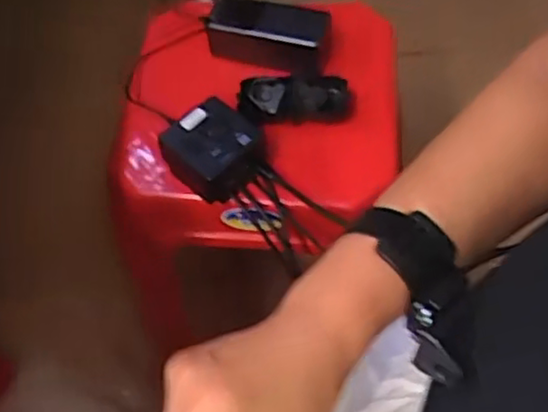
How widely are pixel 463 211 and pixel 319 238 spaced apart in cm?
28.2

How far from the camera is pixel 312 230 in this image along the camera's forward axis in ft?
2.134

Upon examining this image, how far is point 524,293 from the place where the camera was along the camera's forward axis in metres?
0.318

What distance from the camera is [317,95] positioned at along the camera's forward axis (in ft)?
2.214

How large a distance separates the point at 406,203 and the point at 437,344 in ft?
0.257

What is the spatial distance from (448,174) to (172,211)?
32.8 centimetres

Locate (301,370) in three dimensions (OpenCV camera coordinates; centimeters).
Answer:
(1.3, 8.0, 33.3)

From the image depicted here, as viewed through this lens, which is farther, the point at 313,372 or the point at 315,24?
the point at 315,24

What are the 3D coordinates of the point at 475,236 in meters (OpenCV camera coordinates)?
(0.114, 0.017, 0.384)

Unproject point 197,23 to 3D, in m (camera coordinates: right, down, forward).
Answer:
(-0.084, -0.202, 0.737)

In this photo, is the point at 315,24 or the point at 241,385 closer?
the point at 241,385

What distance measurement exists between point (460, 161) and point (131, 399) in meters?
0.729

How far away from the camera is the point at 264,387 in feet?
1.050

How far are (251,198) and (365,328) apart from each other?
300mm

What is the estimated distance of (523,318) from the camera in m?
0.315

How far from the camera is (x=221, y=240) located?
68.6 cm

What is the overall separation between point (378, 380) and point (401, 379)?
0.056 feet

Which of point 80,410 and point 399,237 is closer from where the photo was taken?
point 399,237

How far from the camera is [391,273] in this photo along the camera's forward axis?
363mm

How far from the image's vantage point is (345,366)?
348mm

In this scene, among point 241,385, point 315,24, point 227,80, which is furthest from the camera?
point 227,80

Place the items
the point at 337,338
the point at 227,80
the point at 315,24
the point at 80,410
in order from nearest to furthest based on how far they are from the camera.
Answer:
the point at 337,338 < the point at 315,24 < the point at 227,80 < the point at 80,410
